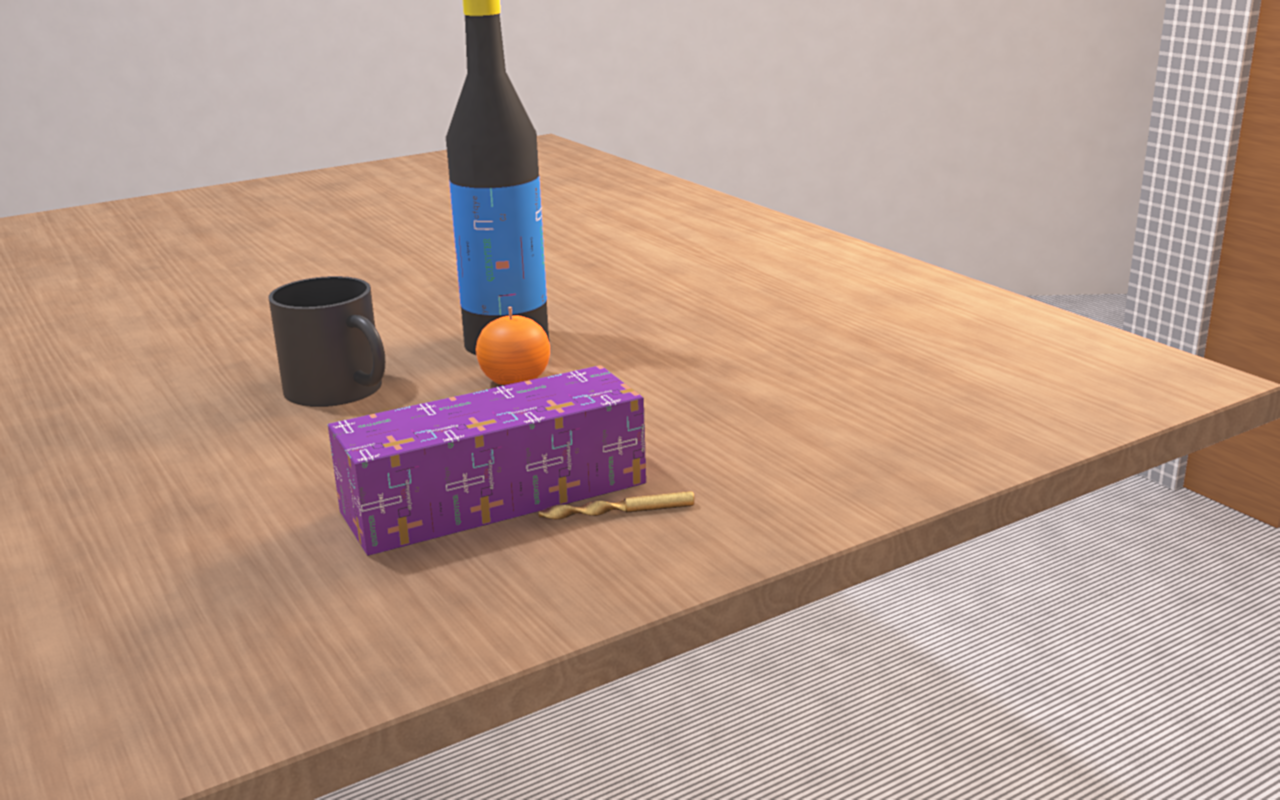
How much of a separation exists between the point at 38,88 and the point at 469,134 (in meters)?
3.34

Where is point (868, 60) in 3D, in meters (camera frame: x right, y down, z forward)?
(0.674, -1.001, 3.753)

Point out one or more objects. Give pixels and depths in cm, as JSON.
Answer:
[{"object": "box", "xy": [486, 457], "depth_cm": 81.4}, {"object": "bottle", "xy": [494, 187], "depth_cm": 104.3}]

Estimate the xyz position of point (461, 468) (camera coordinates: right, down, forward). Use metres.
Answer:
(-0.113, 0.044, 0.809)

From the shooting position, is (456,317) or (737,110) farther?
(737,110)

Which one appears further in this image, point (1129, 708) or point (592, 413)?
point (1129, 708)

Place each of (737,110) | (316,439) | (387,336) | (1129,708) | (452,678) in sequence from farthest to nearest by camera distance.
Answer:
(737,110) > (1129,708) > (387,336) > (316,439) > (452,678)

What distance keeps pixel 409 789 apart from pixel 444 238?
38.50 inches

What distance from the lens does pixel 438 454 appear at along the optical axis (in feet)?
2.62

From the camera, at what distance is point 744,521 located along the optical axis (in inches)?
32.59

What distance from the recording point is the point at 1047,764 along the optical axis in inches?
79.15

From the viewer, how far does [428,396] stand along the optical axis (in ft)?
3.38

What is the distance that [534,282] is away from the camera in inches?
42.95

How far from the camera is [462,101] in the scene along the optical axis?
40.83 inches

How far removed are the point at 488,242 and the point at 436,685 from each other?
47.9 cm

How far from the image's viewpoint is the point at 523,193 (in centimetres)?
105.5

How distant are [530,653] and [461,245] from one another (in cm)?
47.2

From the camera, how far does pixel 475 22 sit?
1.01m
